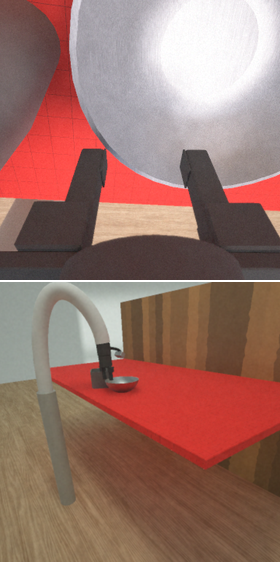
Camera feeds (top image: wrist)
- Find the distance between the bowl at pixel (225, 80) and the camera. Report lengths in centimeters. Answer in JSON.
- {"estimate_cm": 15.9}
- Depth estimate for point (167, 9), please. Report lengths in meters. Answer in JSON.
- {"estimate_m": 0.130}
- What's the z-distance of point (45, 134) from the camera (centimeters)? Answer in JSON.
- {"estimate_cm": 18.4}
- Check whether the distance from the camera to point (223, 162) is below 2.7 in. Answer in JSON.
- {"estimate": false}
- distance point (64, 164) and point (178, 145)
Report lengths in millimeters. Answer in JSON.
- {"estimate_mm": 115}
